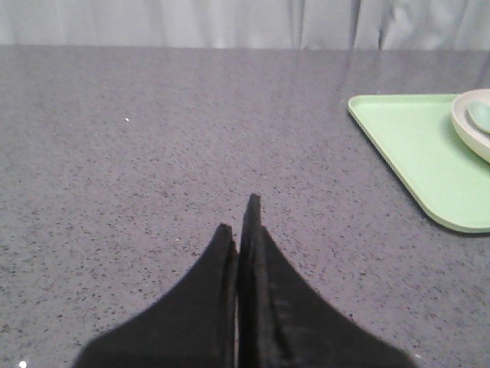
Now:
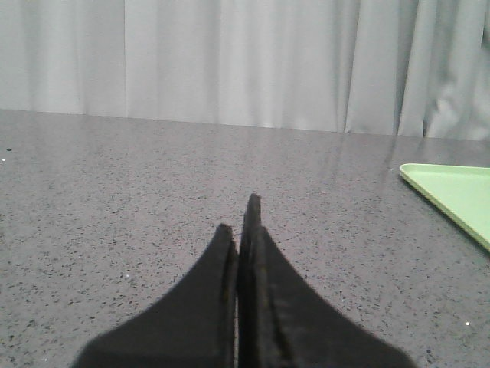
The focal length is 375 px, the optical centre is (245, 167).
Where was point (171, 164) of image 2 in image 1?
[119, 115]
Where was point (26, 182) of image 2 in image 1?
out of view
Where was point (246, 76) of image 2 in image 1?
out of view
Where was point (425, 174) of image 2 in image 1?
[372, 106]
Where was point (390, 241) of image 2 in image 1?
[330, 196]
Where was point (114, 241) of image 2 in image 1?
[70, 227]
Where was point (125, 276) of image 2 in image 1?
[85, 268]
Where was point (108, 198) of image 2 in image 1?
[57, 170]
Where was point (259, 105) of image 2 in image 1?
[210, 24]
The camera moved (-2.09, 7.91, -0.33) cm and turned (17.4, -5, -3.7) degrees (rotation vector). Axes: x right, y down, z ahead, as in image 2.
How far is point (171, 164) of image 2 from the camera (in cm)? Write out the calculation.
Same point in image 1: (119, 115)
Lens distortion: small
Without the rotation = (119, 115) rotated by (-17.4, 5, 3.7) degrees = (154, 223)
Shift in y = 223 - 164 = 59 px
Pixels from centre = 223 - 167 = 56 px
Depth = (focal length * move down - pixels from centre * move ahead) / shift = (375 * 7.91 - 56 * (-0.33)) / 59 = (2966.25 - (-18.48)) / 59 = 2984.73 / 59 = 50.6 cm
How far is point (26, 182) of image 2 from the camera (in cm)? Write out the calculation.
Same point in image 1: out of view, so can't triangulate
Depth by eye: about 41.7 cm
